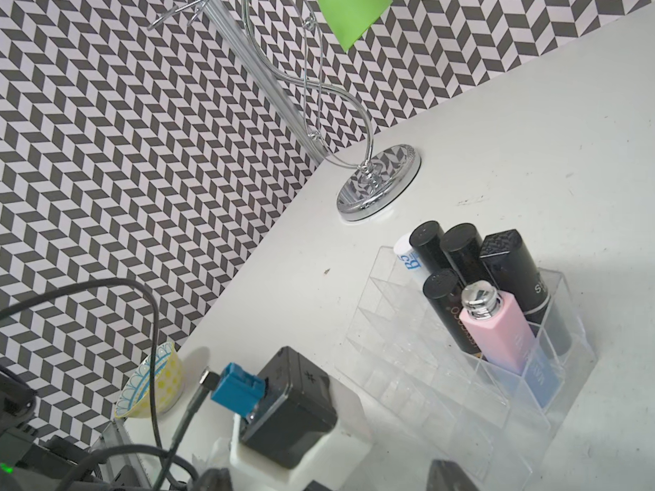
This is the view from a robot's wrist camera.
Query: Which way should I jog the tool to line it up with the organizer at (461, 402), left or right? Use a full sentence.
Result: From the hand's current position, the organizer at (461, 402) is to the right.
Query: Along the tool's pointing axis, how far past the tip is the organizer at (461, 402)? Use a full sentence.
Result: In the pointing direction, the distance still to close between the jaws and the organizer at (461, 402) is 11.7 cm.
